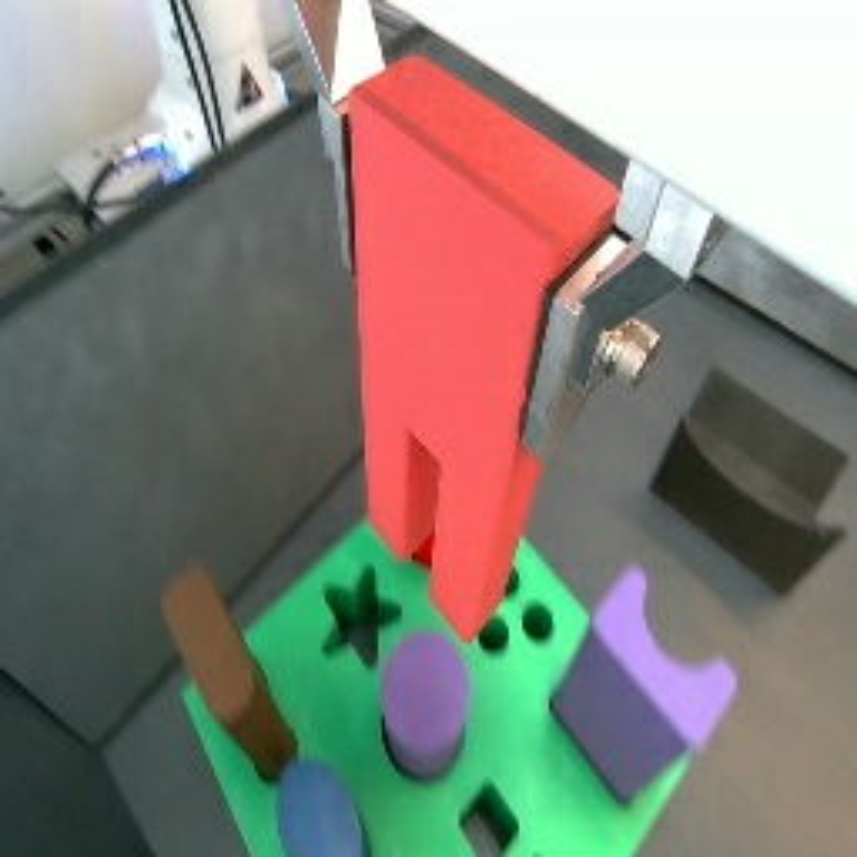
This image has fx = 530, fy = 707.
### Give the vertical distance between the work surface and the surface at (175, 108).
10.3 cm.

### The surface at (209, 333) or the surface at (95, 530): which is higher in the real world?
The surface at (209, 333).

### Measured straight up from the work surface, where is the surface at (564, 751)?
5.0 cm.

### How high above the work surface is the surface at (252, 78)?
12.0 cm.

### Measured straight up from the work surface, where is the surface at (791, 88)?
36.1 cm.

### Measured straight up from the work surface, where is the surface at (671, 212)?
33.8 cm.

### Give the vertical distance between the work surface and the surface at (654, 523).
0.0 cm.

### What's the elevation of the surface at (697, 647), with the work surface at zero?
0.0 cm.

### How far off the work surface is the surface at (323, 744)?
5.0 cm.

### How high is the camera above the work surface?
39.1 cm.

